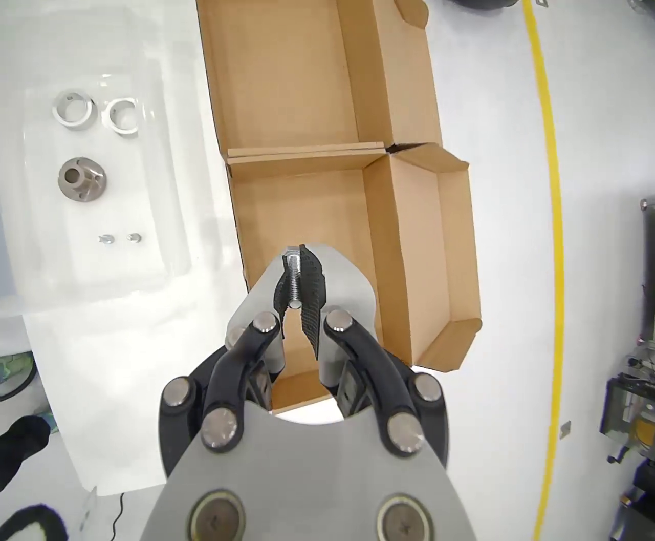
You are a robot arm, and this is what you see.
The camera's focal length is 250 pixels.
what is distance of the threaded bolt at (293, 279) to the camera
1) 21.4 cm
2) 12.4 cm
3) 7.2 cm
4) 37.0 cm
2
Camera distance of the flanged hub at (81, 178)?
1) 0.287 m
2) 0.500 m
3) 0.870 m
1
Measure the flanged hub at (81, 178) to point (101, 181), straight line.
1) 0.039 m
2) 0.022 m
2
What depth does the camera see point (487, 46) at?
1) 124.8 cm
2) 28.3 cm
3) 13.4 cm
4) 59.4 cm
1
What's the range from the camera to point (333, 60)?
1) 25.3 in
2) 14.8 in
2
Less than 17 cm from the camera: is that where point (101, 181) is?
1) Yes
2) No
2
